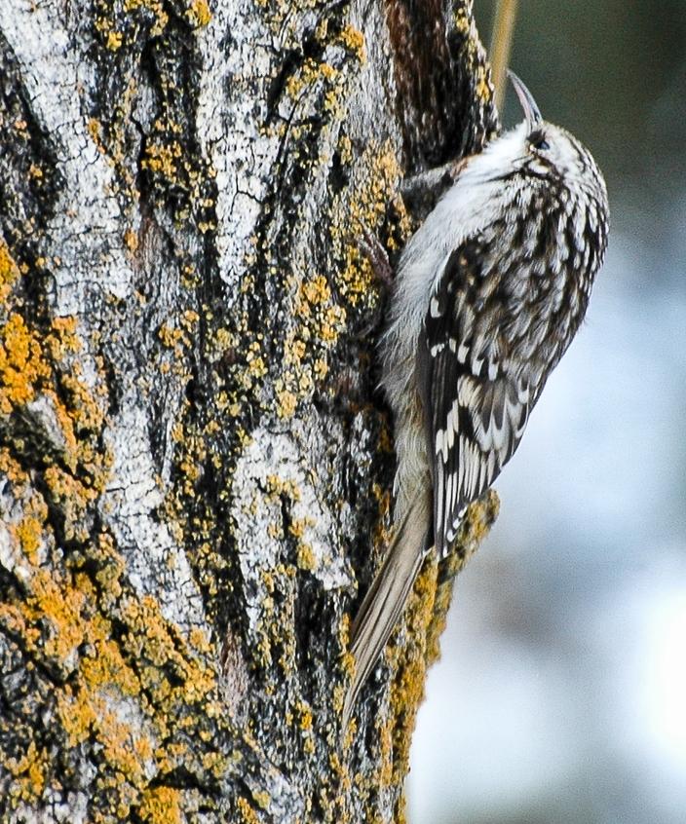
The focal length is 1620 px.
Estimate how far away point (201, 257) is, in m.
0.248
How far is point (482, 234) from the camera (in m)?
0.309
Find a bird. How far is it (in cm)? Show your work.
Location: (479, 340)
Edge pixels: (343, 720), (552, 126)
Apparent size = sqrt((552 - 343)^2 + (720 - 126)^2) = 630 px
Actual size ≈ 12.0 cm
Depth = focal length * actual size / apparent size = 1620 * 12.0 / 630 = 30.9 cm
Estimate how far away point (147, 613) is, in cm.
24.1
